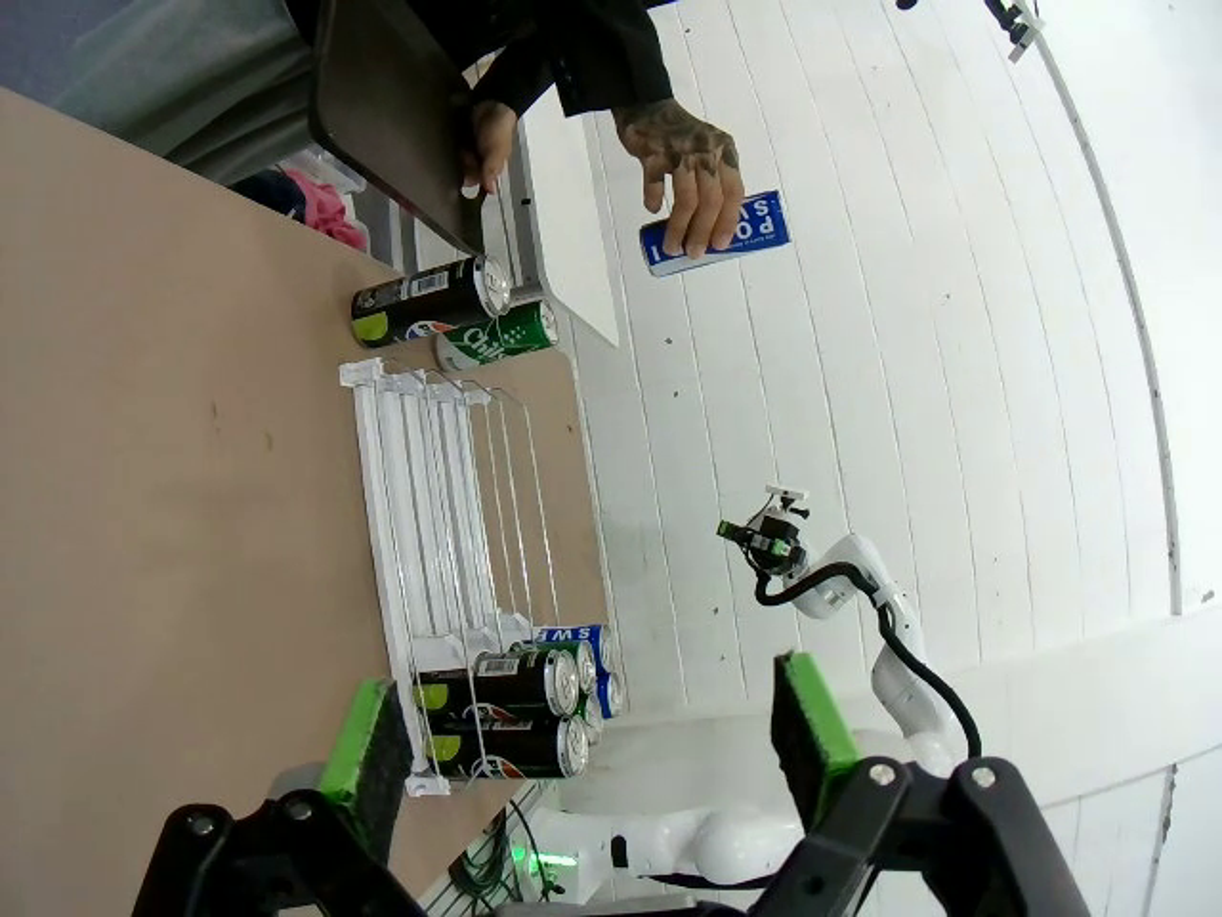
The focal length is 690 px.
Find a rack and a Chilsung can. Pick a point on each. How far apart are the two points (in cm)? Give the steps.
Rack: at (443, 440), depth ≈ 70.4 cm
Chilsung can: at (520, 686), depth ≈ 53.3 cm
Offset in the image plane ≈ 22.7 cm
Depth offset = 70.4 - 53.3 = 17.1 cm
Straight-line distance = √(offset in the image plane² + depth offset²) = √(22.7² + 17.1²) = 28.4 cm
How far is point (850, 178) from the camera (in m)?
2.046
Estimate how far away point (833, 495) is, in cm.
202.9
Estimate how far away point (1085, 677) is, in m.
1.752
